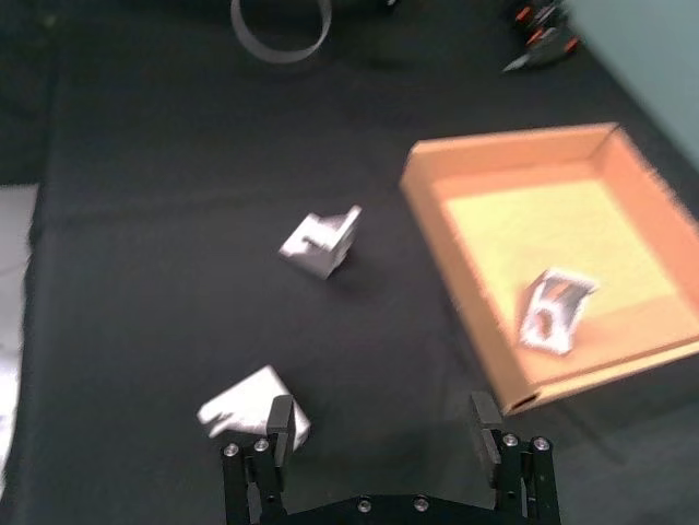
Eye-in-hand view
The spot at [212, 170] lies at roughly 33.9 centimeters from the camera.
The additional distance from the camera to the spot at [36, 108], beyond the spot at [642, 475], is 8.8 centimeters.
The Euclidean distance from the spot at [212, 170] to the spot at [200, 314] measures 12.4 centimeters.
